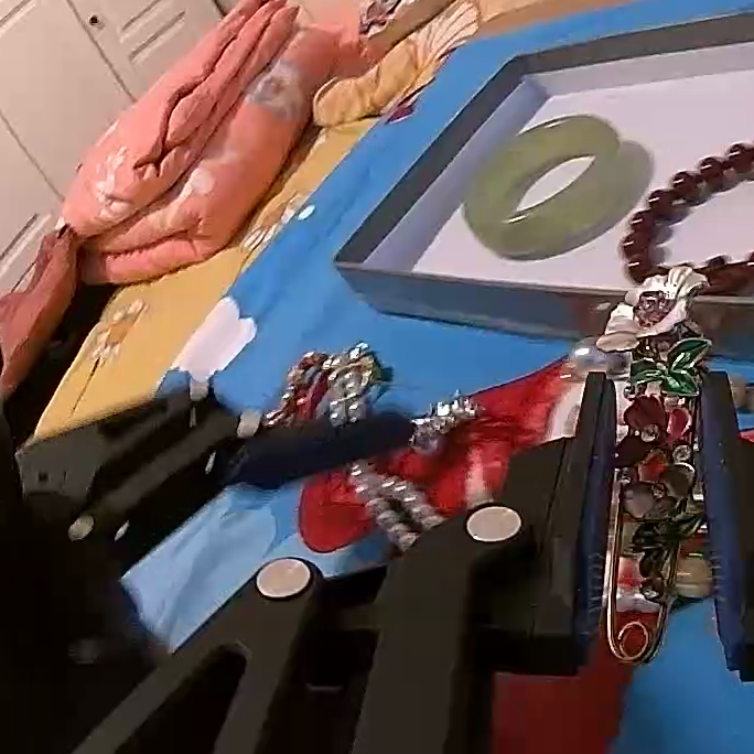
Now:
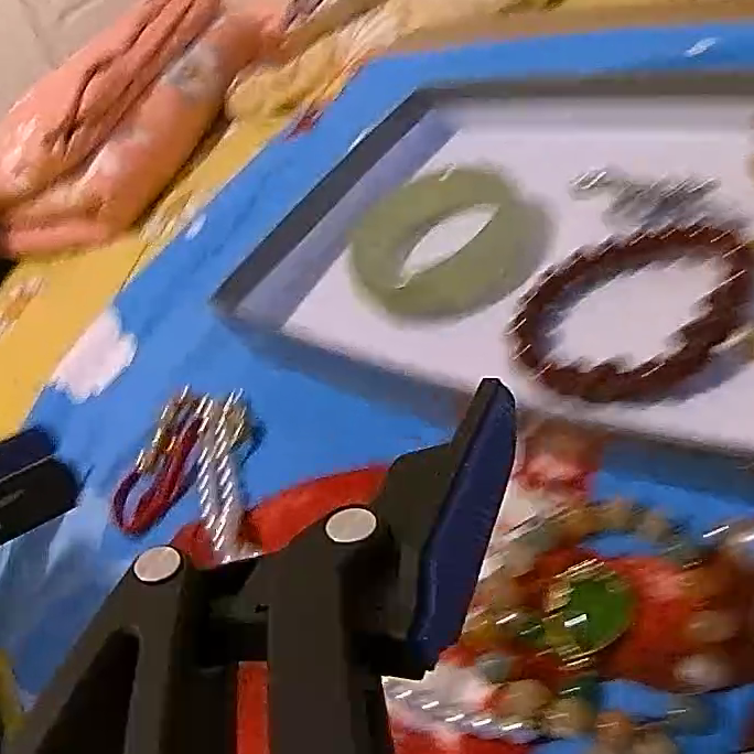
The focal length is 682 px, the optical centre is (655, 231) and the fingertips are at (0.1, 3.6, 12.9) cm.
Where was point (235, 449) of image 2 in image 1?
[365, 393]
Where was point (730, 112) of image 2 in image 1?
out of view
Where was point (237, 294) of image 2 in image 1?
[359, 254]
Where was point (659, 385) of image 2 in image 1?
out of view
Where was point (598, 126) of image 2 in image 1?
[684, 71]
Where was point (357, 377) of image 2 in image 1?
[482, 304]
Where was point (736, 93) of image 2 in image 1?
out of view
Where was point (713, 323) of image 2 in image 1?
out of view
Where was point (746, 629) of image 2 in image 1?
out of view
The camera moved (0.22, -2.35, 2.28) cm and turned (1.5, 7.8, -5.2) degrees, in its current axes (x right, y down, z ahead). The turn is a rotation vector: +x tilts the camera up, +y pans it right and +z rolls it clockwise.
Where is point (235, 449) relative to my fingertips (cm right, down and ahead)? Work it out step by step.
In image 1: (365, 393)
Lens distortion: too large to triangulate
Depth ≈ 21.7 cm
Right of the camera ≈ -16.3 cm
Down from the camera ≈ 8.4 cm
From the fingertips = (right, down, depth) - fingertips = (-16.3, 8.4, 21.7) - (0.1, 3.6, 12.9) = (-16.4, 4.8, 8.8) cm
Between the fingers? no
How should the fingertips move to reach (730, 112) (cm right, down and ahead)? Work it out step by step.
In image 1: out of view, so can't triangulate
Depth ≈ 29.3 cm
Right of the camera = (x - centre x) · depth / focal length = (730 - 655) · 29.3 / 682 = 3.2 cm
Down from the camera = (y - centre y) · depth / focal length = (112 - 231) · 29.3 / 682 = -5.1 cm
From the fingertips = (right, down, depth) - fingertips = (3.2, -5.1, 29.3) - (0.1, 3.6, 12.9) = (3.1, -8.7, 16.4) cm
Between the fingers? no
